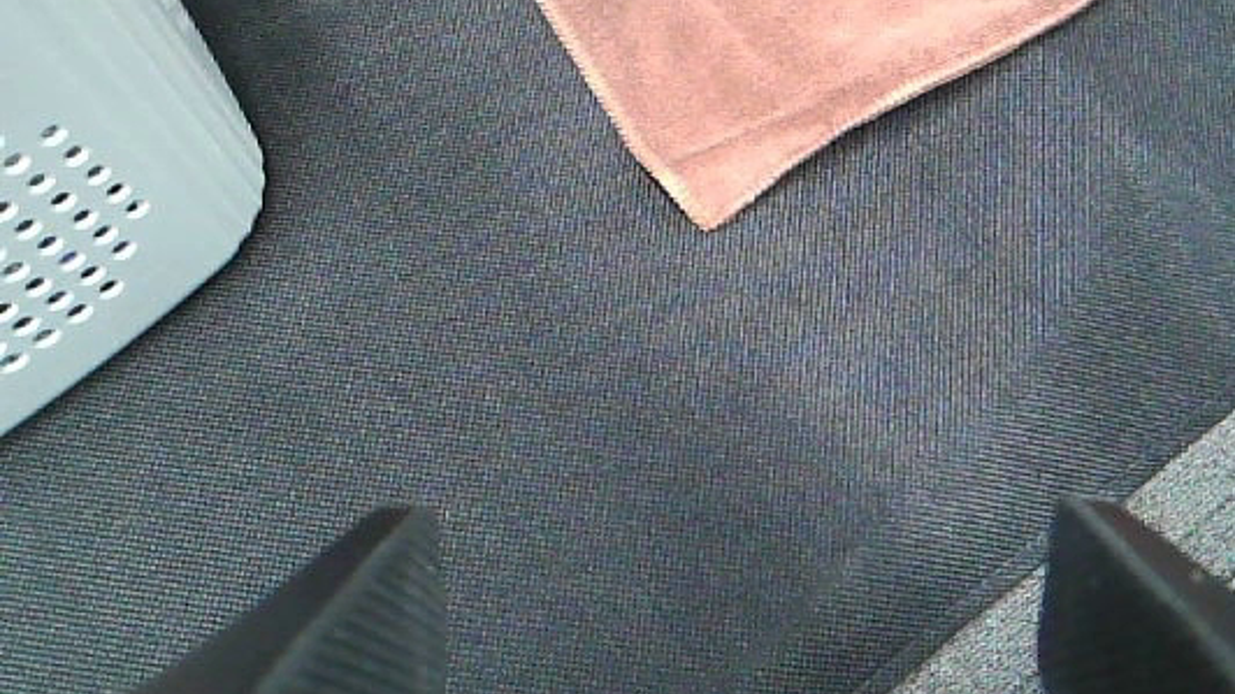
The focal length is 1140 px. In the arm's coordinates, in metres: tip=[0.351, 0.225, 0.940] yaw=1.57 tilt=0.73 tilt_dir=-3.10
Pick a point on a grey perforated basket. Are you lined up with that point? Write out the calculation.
Grey perforated basket: at (131, 161)
Spot straight below the gripper: (749, 671)
Offset right in the picture ~ -0.162 m
Offset up in the picture ~ 0.123 m
Picture right, in the arm's axes = (cos(yaw), sin(yaw)) = (cos(1.57), sin(1.57)) = (0.001, 1.000)
Picture up, in the arm's axes = (-sin(yaw), cos(yaw)) = (-1.000, 0.001)
Move = offset right * picture right + offset up * picture up = -0.162 * (0.001, 1.000) + 0.123 * (-1.000, 0.001) = (-0.123, -0.162) m
New position = tip + move = (0.351, 0.225) + (-0.123, -0.162) = (0.228, 0.063) m
Distance to move = sqrt((-0.123)**2 + (-0.162)**2) = 0.203 m
Lined up (within 0.02 m)? 0.203 >= 0.02, so no
